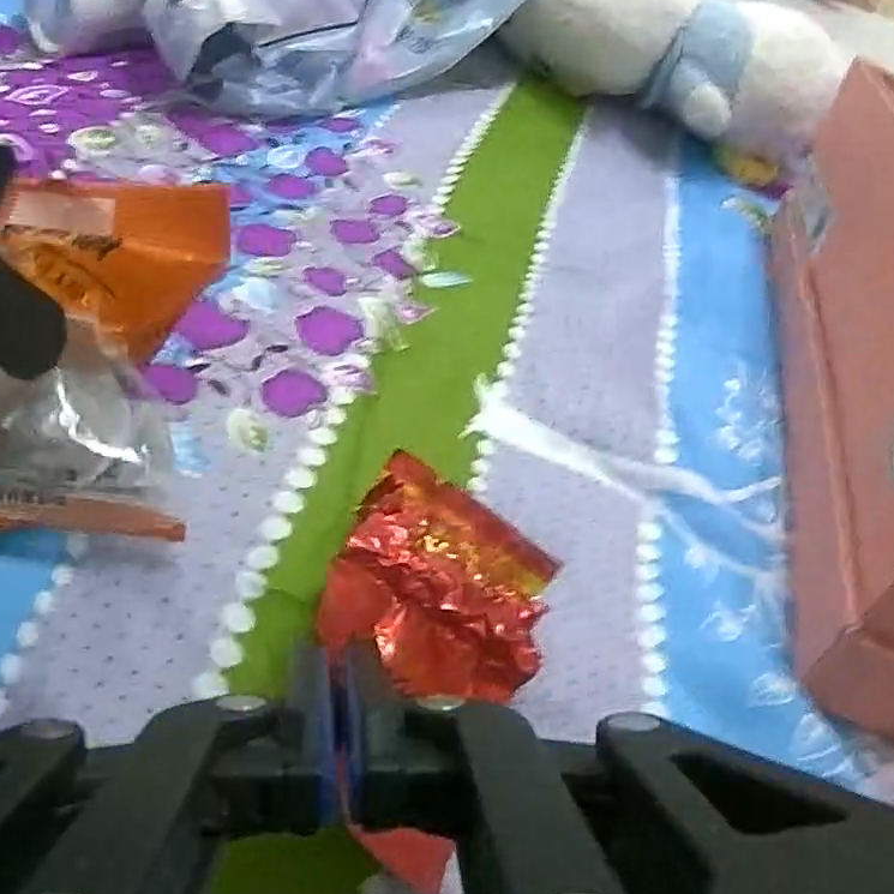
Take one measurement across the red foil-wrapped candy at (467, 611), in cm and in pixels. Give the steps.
True span ≈ 5.0 cm
Endpoints: (347, 537), (540, 656)
Span in pixels = √((540 − 347)² + (656 − 537)²) = 227 px
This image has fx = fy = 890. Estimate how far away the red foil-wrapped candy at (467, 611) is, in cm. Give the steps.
Distance = focal length × true span / span in pixels = 890 × 5.0 / 227 = 19.6 cm
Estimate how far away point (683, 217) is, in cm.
41.5
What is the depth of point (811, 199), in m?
0.367
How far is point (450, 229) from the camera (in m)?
0.362
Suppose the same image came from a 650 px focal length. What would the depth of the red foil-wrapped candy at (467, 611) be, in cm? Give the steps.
Distance = focal length × true span / span in pixels = 650 × 5.0 / 227 = 14.3 cm
